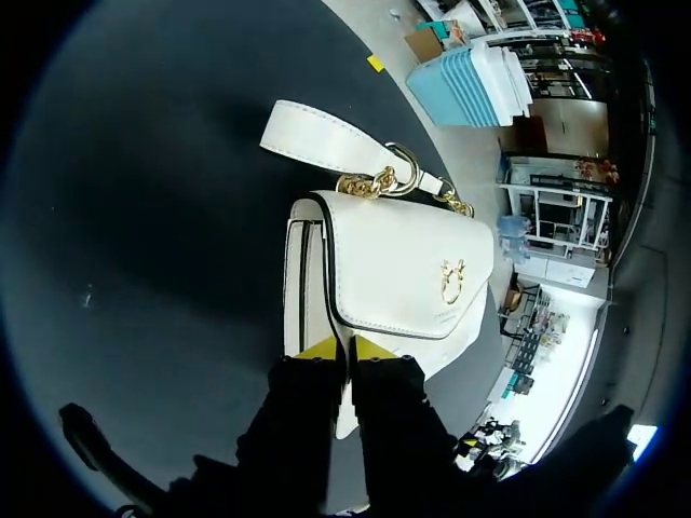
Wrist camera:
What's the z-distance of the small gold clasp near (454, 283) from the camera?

14.2 cm

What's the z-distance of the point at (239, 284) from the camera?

12.2 cm

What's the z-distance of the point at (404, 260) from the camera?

11.8 cm

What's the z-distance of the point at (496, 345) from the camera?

65.4 cm

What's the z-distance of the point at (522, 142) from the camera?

280.8 cm

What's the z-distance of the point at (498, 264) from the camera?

315.5 cm

